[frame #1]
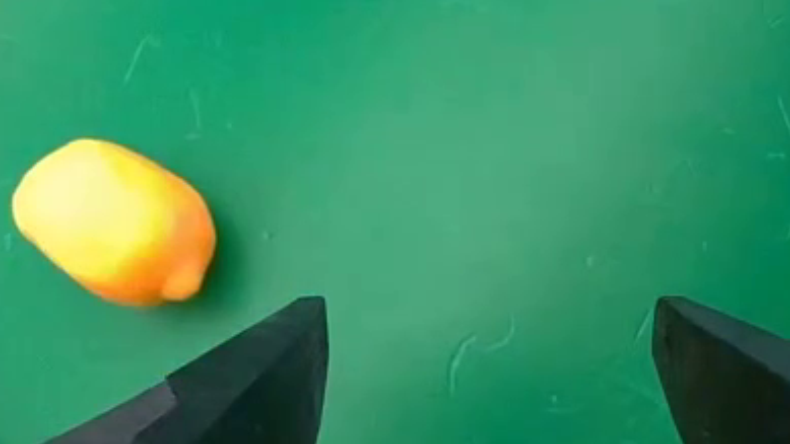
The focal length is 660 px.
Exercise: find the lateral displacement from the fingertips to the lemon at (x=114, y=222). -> Roughly 115 mm to the left.
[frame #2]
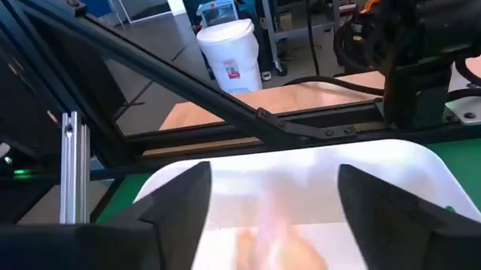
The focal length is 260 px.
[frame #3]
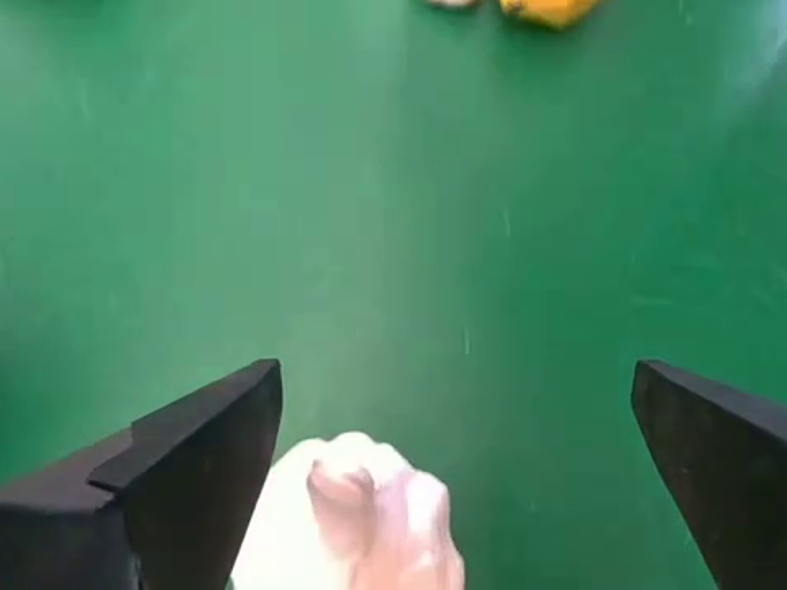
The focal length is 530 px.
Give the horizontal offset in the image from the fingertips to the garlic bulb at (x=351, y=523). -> Probably 22 mm to the left.
